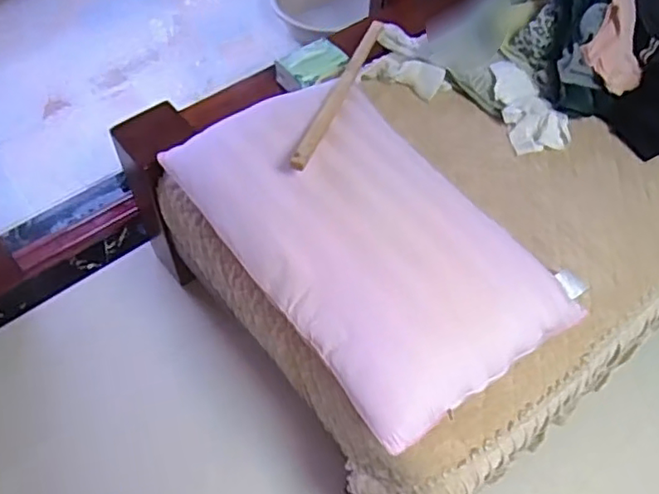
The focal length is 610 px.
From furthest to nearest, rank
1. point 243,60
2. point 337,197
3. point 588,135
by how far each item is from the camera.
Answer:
point 243,60 → point 588,135 → point 337,197

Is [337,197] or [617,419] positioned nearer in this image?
[337,197]

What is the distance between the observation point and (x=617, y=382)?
4.726 feet

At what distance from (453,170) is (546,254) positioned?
0.248 metres

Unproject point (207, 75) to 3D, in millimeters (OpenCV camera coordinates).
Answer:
(-393, -553, 1960)

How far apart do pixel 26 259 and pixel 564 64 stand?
1.342m

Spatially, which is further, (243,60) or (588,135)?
(243,60)

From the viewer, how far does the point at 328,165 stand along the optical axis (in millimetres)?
1007

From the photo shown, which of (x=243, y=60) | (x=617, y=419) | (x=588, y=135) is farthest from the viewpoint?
(x=243, y=60)

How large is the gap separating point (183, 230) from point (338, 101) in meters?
0.383

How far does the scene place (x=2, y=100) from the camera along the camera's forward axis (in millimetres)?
1914

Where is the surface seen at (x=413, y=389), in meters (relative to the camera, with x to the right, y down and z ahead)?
(0.118, 0.200, 0.854)

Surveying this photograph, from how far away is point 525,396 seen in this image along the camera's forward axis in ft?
3.204

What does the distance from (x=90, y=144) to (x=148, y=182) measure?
2.417 feet

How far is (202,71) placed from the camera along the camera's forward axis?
196.8 centimetres

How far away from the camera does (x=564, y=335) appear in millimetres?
1022

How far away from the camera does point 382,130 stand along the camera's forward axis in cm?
112.0

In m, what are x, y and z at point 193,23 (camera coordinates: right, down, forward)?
(-0.460, -0.759, 2.072)

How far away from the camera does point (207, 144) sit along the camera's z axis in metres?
1.054

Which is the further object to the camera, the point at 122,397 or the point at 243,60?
the point at 243,60

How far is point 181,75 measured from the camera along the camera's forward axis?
197.6 cm

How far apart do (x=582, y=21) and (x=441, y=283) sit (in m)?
0.635

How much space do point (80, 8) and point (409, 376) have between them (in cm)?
189.0
